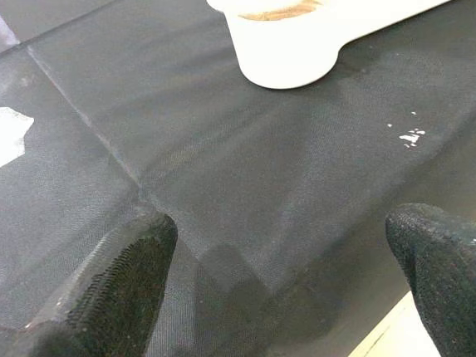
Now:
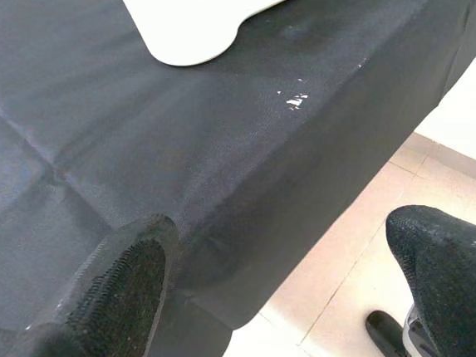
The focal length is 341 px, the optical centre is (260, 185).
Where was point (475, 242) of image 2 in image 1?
on the gripper
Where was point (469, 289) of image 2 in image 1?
on the gripper
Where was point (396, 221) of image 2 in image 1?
on the gripper
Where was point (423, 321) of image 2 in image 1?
on the gripper
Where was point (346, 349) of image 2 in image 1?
out of view
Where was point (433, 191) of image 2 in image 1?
out of view
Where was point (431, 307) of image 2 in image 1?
on the gripper
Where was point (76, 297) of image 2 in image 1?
on the gripper
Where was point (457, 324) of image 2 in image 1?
on the gripper
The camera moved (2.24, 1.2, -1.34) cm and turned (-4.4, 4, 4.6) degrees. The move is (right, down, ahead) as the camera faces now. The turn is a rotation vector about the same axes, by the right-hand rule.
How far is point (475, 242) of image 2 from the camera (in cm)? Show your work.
In image 1: it moves with the camera, so can't triangulate
Depth by eye ≈ 6.9 cm
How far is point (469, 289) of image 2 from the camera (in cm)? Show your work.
In image 1: it moves with the camera, so can't triangulate
Depth by eye ≈ 6.7 cm
